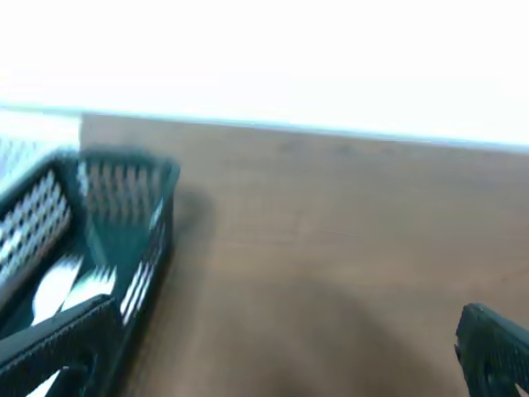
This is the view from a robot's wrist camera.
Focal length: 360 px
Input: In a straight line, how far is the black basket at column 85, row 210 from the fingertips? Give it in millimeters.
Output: The black basket at column 85, row 210 is 344 mm away.
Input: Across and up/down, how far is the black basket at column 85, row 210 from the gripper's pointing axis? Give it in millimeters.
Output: Go 210 mm left and 94 mm down.
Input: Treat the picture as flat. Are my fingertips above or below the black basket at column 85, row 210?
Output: The fingertips appear below the black basket at column 85, row 210 in the picture.
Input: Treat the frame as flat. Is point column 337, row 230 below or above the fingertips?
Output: In the frame, point column 337, row 230 is above the fingertips.
